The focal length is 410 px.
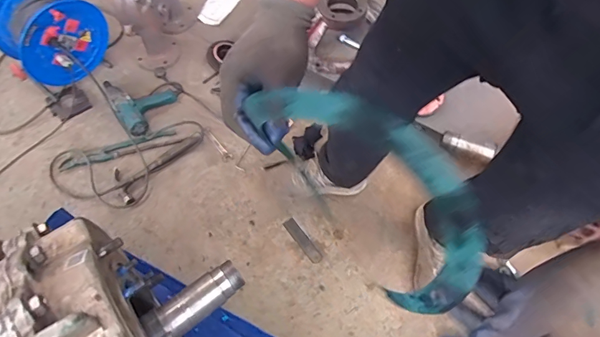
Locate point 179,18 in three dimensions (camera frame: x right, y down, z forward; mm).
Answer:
(-472, -582, 1547)

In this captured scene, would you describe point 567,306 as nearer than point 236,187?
Yes

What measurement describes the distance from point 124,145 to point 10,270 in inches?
33.14

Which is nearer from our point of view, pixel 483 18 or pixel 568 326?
pixel 568 326

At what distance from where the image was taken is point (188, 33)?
5.047 feet

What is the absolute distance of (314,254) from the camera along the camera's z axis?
118.0cm

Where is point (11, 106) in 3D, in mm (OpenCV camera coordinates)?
(-1021, -220, 1384)

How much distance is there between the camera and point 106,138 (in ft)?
4.37

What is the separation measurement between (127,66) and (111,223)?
0.59m

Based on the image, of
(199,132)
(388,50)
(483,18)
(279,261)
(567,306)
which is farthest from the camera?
(199,132)

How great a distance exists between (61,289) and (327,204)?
824 millimetres

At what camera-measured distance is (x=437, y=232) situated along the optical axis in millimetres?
1049

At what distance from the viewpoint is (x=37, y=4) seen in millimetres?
1223

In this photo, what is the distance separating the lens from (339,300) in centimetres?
111.9

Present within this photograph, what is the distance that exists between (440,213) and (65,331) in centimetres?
87.4

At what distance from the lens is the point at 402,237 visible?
1.19 meters

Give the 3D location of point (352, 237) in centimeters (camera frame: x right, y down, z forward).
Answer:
(15.0, 19.8, 119.7)

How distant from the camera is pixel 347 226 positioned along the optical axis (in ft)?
3.98

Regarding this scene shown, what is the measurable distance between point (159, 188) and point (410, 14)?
0.92 metres

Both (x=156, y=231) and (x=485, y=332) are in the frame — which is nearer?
(x=485, y=332)

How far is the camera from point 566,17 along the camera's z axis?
48.2 cm

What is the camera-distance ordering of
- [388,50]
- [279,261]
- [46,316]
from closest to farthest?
1. [46,316]
2. [388,50]
3. [279,261]

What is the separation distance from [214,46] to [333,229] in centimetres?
77.9
